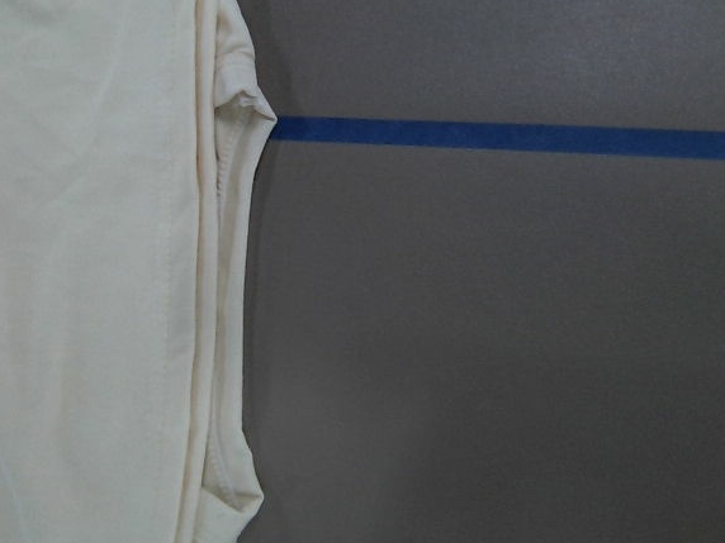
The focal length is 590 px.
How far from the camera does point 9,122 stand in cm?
25.5

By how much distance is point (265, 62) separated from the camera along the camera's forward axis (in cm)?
23.9

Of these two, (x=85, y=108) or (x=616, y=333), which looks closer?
(x=616, y=333)

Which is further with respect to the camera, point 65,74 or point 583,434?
point 65,74

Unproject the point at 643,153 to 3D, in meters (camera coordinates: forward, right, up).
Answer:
(0.212, 0.101, 0.042)

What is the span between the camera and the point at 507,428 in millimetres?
214

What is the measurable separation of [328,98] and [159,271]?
0.10 metres

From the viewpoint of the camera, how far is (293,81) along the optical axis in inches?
9.29

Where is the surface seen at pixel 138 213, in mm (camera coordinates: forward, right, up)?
(241, -92, 24)

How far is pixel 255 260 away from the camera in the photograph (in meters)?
0.23

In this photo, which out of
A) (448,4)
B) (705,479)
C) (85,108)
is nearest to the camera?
(705,479)

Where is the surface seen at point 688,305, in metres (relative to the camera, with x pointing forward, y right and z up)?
(0.207, 0.115, -0.012)

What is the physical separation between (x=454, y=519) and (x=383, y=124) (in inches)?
5.96

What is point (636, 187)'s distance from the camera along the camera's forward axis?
0.21 m

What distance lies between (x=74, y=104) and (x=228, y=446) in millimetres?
159

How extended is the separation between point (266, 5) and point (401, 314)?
0.14m

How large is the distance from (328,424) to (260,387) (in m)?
0.03

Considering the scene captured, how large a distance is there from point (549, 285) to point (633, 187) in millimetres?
46

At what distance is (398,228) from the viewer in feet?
0.74

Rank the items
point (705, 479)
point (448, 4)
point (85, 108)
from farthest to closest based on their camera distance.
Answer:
point (85, 108) → point (448, 4) → point (705, 479)

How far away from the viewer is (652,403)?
8.15 inches

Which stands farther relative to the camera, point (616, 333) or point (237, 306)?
point (237, 306)

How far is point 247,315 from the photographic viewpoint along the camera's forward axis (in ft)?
0.77
